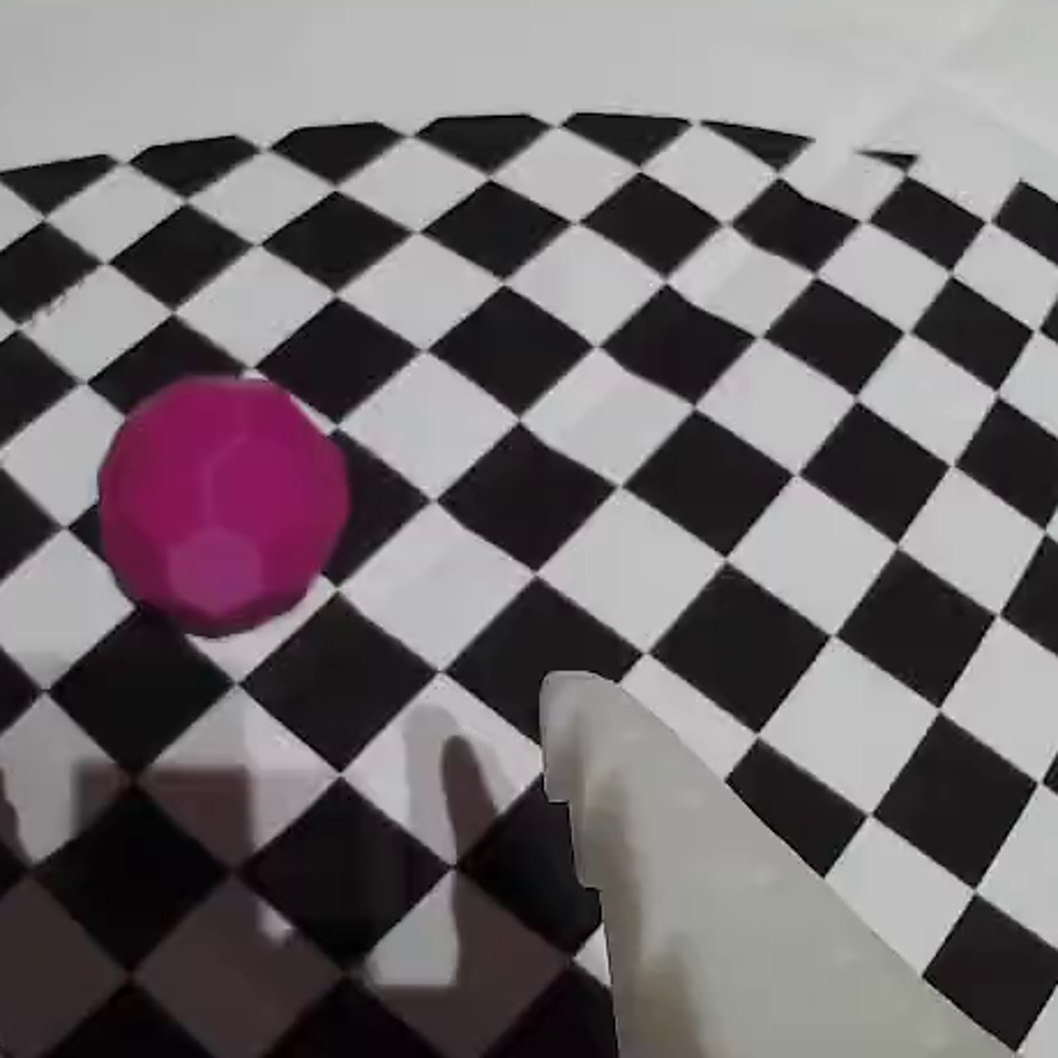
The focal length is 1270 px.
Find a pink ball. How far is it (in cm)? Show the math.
Position in the image: (220, 482)
Edges: (155, 607), (285, 393)
Size in the image = √((285 − 155)² + (607 − 393)²) = 250 px
Real size ≈ 3.3 cm
Depth = focal length × real size / size in the image = 1270 × 3.3 / 250 = 16.8 cm
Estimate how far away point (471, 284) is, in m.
0.214
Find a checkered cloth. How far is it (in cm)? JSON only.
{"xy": [706, 418], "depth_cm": 19.7}
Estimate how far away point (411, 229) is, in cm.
22.2
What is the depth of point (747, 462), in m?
0.192
